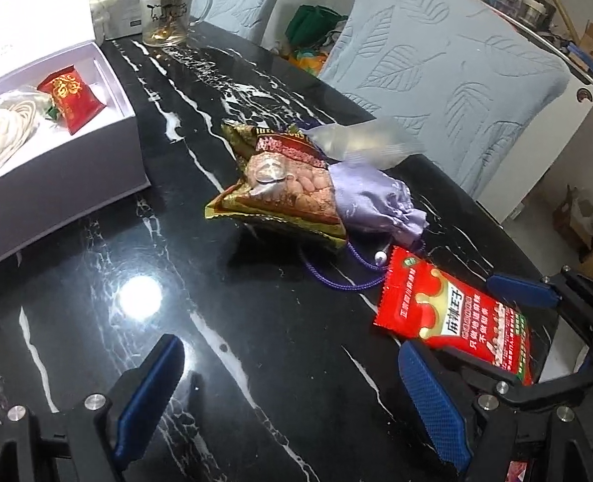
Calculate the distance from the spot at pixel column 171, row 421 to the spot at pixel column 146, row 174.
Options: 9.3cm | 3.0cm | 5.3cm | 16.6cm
16.6cm
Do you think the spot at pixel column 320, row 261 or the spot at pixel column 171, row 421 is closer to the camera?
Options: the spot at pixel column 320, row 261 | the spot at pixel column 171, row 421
the spot at pixel column 171, row 421
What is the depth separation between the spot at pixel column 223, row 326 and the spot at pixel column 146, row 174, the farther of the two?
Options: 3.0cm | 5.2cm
5.2cm
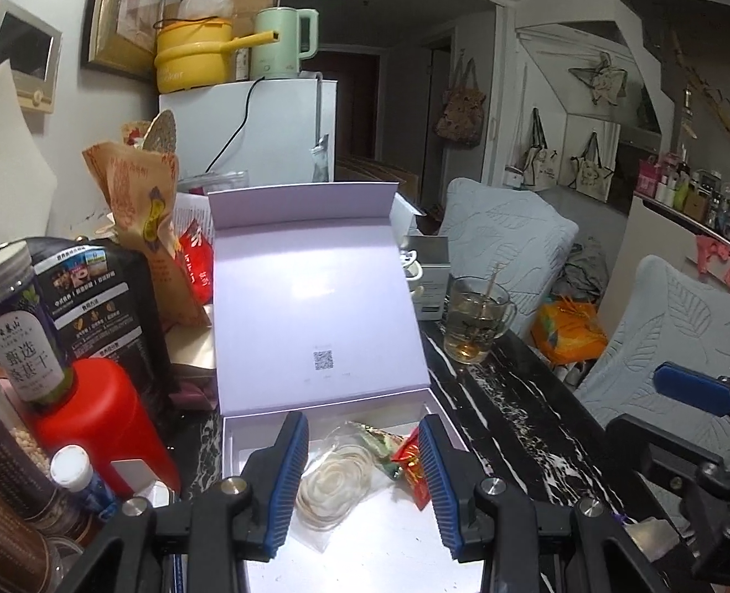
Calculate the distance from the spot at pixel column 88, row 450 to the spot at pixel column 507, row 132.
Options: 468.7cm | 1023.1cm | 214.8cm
214.8cm
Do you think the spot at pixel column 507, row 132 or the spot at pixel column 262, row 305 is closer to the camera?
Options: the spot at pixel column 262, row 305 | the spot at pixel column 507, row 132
the spot at pixel column 262, row 305
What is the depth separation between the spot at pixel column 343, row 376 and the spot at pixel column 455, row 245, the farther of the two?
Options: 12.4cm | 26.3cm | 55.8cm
55.8cm
